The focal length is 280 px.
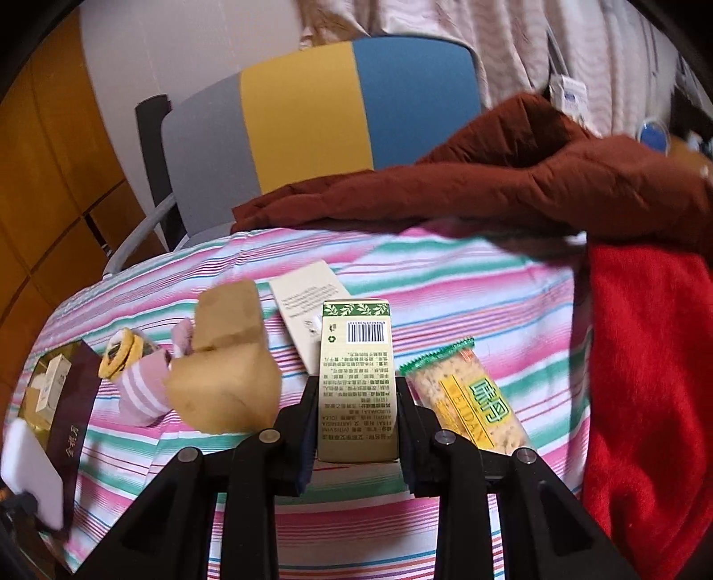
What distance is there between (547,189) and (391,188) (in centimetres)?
16.4

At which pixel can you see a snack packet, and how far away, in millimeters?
[473,397], 161 millimeters

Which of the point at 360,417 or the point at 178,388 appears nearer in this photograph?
the point at 360,417

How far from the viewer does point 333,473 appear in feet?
0.51

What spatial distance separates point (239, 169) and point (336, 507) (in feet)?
3.10

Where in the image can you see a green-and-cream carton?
(357,384)

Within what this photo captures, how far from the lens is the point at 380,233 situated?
1.049ft

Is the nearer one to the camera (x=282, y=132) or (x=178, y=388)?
(x=178, y=388)

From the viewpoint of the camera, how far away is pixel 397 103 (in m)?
0.63

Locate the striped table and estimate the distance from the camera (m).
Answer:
[446,281], 0.258 m

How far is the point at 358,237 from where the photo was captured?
12.66 inches

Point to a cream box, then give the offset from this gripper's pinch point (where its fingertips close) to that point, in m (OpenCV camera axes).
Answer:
[308, 304], offset (-0.034, -0.042, 0.062)

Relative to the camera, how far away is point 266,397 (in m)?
0.17

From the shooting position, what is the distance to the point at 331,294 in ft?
0.64

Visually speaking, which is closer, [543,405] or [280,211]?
[543,405]

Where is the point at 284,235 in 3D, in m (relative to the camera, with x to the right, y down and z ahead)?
(-0.096, -0.104, 0.354)

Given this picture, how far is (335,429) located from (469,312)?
17.9 cm

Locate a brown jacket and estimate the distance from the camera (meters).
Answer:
[490, 188], 0.227 meters

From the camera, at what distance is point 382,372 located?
104mm

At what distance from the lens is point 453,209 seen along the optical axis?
0.859 ft

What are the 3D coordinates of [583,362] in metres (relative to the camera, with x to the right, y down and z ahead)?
(0.192, 0.043, 0.168)

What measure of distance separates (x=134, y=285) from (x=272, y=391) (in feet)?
1.31

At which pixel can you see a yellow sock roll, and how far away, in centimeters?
(120, 353), 17.9 centimeters
